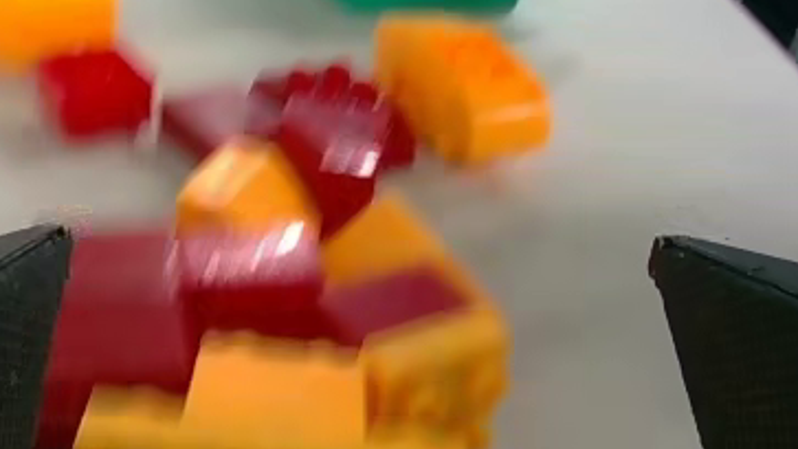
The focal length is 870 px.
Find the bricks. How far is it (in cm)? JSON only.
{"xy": [260, 403], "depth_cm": 15.2}
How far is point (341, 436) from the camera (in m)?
0.147
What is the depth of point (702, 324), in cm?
9.3
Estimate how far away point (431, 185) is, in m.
0.312
